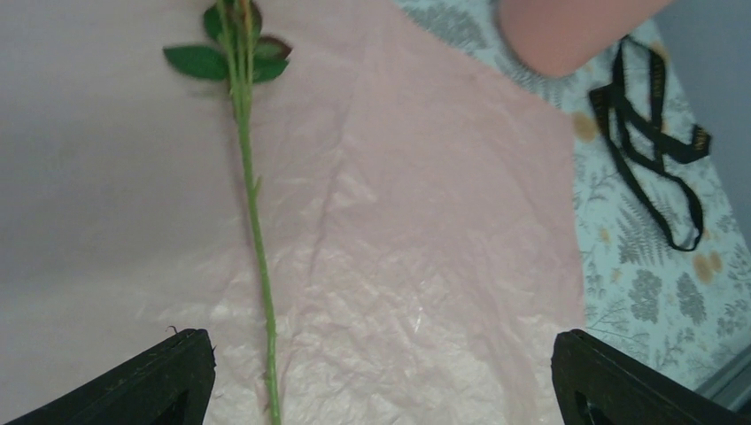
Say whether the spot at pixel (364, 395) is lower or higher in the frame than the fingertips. lower
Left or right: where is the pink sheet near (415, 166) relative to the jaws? right
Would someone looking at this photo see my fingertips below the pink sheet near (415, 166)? yes
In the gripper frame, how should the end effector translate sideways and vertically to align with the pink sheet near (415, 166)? right by 0.027 m, down by 0.030 m
